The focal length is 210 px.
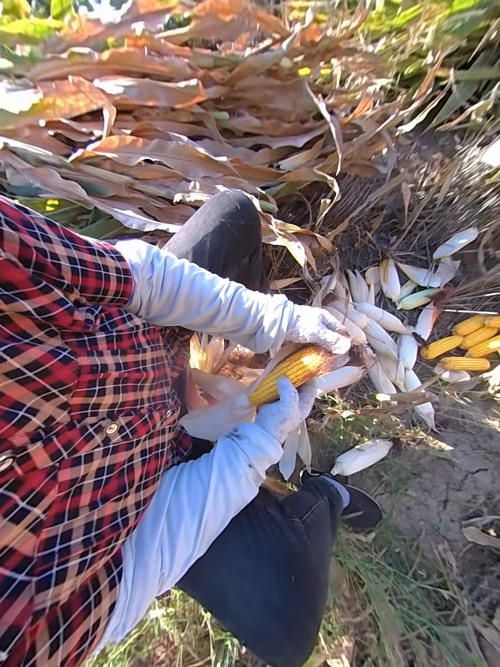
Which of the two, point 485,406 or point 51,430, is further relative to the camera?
point 485,406

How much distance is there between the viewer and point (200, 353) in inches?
27.72

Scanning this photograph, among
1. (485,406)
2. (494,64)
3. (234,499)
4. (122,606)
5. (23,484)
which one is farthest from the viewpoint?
(494,64)

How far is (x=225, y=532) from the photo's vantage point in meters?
0.306

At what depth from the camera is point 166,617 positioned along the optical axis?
0.488 meters

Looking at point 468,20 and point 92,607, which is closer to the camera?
point 92,607

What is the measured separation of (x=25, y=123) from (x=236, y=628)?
1186 millimetres

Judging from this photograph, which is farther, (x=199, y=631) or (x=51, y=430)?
(x=199, y=631)

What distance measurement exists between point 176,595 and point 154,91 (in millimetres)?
1321

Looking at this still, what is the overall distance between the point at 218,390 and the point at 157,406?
192mm

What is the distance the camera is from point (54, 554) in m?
0.168

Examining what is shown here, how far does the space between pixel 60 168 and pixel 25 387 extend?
80.8 cm

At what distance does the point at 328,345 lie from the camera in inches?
13.15

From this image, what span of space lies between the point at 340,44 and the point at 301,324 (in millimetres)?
949

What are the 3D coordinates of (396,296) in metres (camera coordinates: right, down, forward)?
(0.598, -0.151, 0.861)

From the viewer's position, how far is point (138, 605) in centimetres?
22.6

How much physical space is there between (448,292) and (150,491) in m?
1.110

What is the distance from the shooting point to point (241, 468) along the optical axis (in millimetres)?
324

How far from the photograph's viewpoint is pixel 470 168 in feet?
2.625

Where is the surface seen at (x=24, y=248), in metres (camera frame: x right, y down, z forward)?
(-0.182, -0.069, 0.171)

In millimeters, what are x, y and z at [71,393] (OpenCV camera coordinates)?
(-160, 54, 190)

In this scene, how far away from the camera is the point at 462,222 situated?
801 millimetres

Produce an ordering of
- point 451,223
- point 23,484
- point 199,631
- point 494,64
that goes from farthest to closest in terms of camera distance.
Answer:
point 494,64 → point 451,223 → point 199,631 → point 23,484
